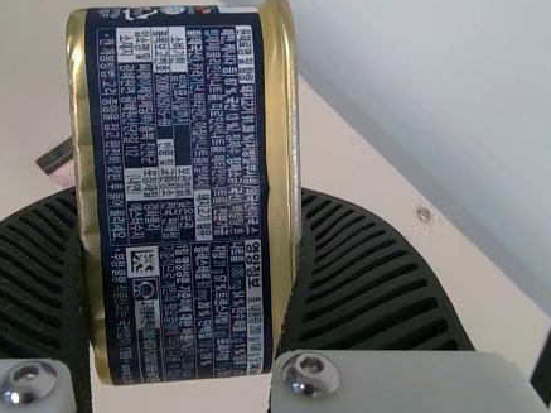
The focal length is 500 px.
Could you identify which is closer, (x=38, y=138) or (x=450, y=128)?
(x=38, y=138)

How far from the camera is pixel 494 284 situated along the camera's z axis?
0.49 meters

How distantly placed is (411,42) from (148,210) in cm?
39.2

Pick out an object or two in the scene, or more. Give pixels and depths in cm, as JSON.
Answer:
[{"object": "can", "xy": [180, 197], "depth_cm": 9.9}]

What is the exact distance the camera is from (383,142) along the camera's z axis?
1.640ft

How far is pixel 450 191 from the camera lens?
48.9 centimetres

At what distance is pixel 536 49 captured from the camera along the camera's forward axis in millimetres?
385

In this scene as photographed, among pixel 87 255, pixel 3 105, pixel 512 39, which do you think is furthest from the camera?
pixel 512 39

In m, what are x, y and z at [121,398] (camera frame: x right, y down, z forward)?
(-0.097, 0.121, 0.307)

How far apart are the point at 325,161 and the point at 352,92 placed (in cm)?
8.0

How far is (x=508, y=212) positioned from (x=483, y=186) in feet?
0.11

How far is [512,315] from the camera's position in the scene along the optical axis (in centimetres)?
48.5

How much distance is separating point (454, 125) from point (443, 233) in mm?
105

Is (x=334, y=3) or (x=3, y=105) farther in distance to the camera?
(x=334, y=3)

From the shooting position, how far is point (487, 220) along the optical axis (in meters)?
0.48

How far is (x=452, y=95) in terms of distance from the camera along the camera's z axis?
44.2 centimetres

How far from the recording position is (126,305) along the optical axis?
0.328 ft

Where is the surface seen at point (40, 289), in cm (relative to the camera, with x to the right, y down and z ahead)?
(-4.1, 1.5, 8.3)
